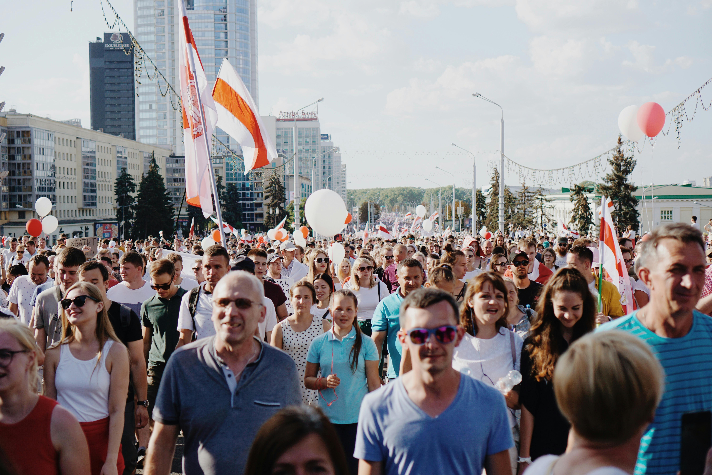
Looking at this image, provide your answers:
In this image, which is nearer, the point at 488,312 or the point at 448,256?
the point at 488,312

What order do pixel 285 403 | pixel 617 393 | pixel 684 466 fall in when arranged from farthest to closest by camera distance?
1. pixel 285 403
2. pixel 684 466
3. pixel 617 393

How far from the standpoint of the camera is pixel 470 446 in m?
2.57

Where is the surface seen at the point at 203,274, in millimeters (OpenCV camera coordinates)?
(-1612, 391, 6691)

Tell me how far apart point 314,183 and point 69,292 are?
34.2 meters

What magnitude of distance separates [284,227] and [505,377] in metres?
23.5

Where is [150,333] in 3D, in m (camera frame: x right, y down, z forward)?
(-1.90, 0.88, 5.84)

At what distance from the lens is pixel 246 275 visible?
3096mm

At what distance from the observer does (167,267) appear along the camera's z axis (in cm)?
562

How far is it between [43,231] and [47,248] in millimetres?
4666

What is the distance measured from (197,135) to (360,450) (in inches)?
265

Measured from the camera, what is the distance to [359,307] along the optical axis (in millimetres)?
7156

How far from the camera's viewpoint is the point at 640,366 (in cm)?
187

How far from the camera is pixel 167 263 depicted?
564cm

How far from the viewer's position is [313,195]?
11508 mm

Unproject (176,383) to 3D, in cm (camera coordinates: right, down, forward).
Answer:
(-81, 66, 288)

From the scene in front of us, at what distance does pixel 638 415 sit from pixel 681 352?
1.03 meters

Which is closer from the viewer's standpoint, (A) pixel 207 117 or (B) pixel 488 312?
(B) pixel 488 312

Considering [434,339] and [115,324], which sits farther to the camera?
[115,324]

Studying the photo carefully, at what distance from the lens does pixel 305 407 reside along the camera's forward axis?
216 cm

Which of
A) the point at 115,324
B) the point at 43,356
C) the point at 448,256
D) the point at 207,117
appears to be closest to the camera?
the point at 43,356

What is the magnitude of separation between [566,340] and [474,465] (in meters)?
1.42

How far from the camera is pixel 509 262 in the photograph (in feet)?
22.4
